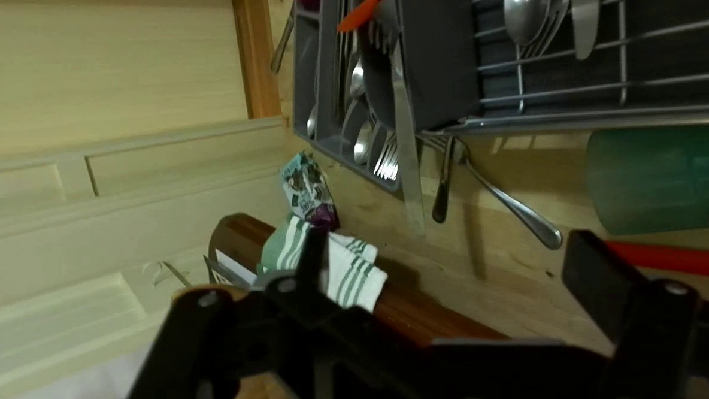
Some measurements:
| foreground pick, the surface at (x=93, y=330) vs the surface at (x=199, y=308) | surface at (x=199, y=308) |
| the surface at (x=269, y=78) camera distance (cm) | 270 |
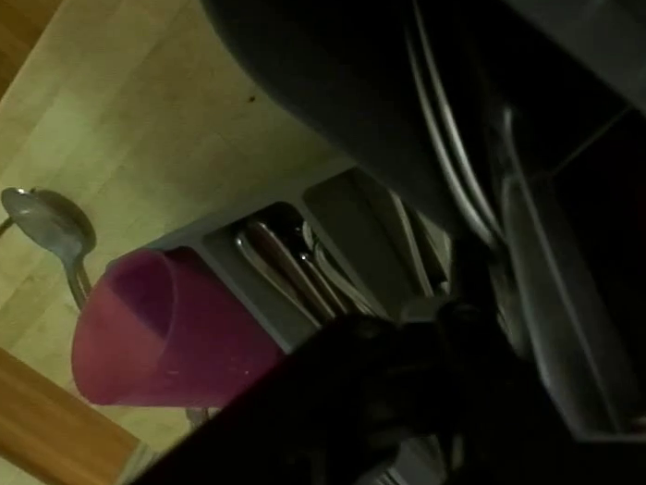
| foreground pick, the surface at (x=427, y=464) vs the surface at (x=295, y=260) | surface at (x=295, y=260) |
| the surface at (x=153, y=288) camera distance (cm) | 38 |
